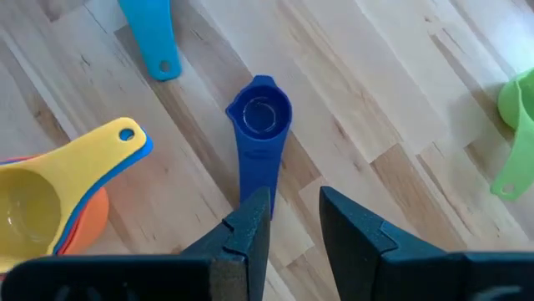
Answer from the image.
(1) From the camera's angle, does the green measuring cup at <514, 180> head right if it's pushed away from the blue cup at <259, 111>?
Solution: yes
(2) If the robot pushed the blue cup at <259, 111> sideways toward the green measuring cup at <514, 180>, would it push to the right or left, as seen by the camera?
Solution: right
